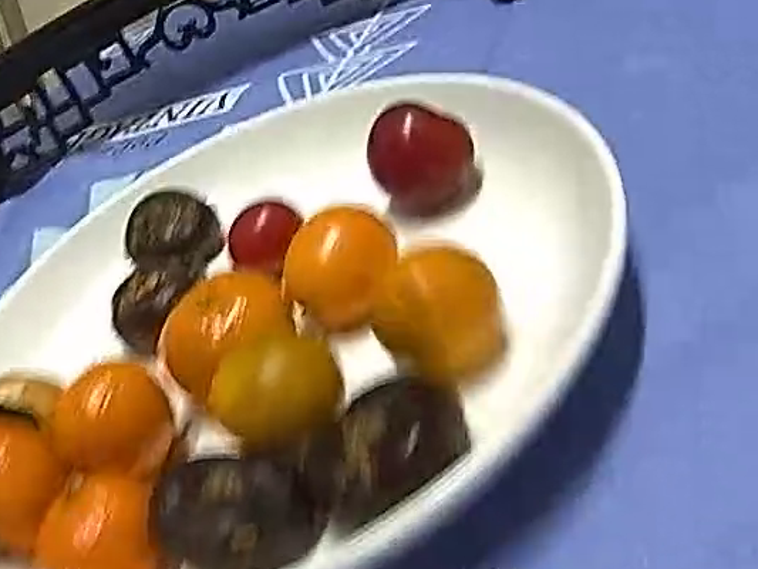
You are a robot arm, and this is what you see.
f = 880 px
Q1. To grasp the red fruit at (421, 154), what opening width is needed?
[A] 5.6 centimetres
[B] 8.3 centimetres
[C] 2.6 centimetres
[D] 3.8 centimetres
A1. D

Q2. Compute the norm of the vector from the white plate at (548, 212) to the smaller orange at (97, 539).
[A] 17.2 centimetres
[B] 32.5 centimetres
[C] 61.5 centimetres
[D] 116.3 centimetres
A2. A

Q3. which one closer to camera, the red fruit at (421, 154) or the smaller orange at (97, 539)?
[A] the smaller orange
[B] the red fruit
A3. A

